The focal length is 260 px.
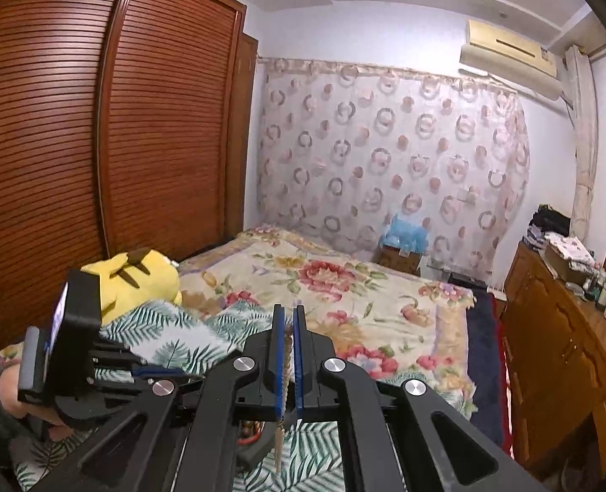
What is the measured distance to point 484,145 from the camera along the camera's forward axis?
1465 mm

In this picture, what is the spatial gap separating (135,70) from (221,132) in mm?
610

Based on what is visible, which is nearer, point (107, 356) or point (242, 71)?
point (107, 356)

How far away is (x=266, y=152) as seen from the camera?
2224 mm

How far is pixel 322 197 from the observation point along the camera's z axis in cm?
215.7

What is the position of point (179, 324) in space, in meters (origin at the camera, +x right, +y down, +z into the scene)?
(-0.239, 0.152, 0.447)

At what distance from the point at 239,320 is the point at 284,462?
62.4 centimetres

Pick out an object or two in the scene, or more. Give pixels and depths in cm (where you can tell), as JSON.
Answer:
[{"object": "beige braided necklace", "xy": [286, 365]}, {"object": "louvred wardrobe", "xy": [80, 135], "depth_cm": 58.5}]

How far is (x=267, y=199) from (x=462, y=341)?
1.991 meters

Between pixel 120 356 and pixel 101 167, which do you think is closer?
pixel 120 356

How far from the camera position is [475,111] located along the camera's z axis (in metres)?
1.411

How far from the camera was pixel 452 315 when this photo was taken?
1.022 m

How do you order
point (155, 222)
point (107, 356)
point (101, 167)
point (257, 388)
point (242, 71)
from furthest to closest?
point (242, 71), point (155, 222), point (101, 167), point (107, 356), point (257, 388)

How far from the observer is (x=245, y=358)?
8.0 centimetres

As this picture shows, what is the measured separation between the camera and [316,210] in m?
2.216

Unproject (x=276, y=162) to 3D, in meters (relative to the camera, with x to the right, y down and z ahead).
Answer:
(-0.232, -0.745, 2.219)

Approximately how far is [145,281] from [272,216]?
1779 millimetres

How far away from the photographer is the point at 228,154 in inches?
51.80
